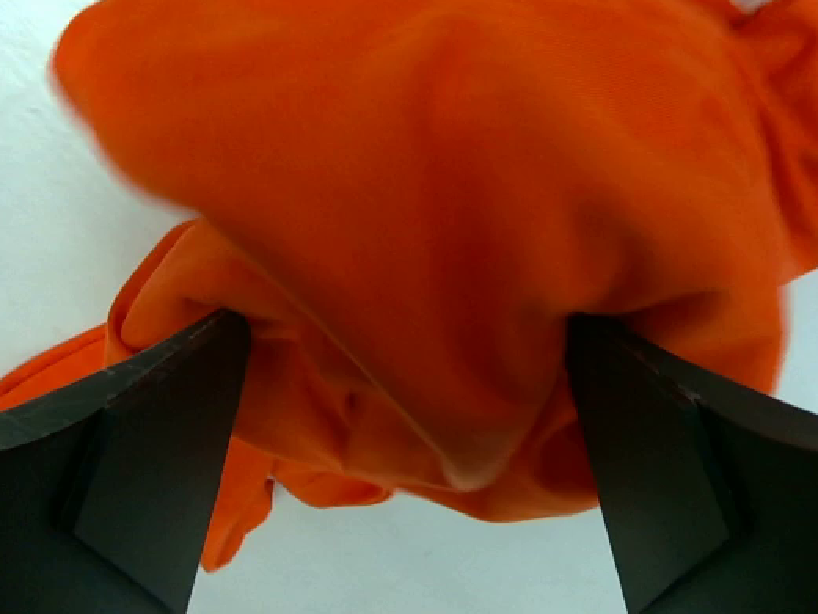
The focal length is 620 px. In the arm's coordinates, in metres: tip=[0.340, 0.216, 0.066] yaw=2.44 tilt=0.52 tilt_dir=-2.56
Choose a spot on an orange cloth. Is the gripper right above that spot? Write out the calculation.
Orange cloth: at (473, 120)
Where the gripper would land: (403, 321)
Gap right in the image ≈ 0.013 m
Gap up in the image ≈ 0.050 m
Image right, in the arm's axes = (cos(yaw), sin(yaw)) = (cos(2.44), sin(2.44)) = (-0.764, 0.645)
Image up, in the arm's axes = (-sin(yaw), cos(yaw)) = (-0.645, -0.764)
Move = gap right · image right + gap up · image up = 0.013 · (-0.764, 0.645) + 0.050 · (-0.645, -0.764) = (-0.042, -0.030) m
Goal = tip + move = (0.340, 0.216) + (-0.042, -0.030) = (0.298, 0.186) m
Length of the move = √((-0.042)² + (-0.030)²) = 0.052 m
Lined up (within 0.02 m)? 0.052 ≥ 0.02, so no
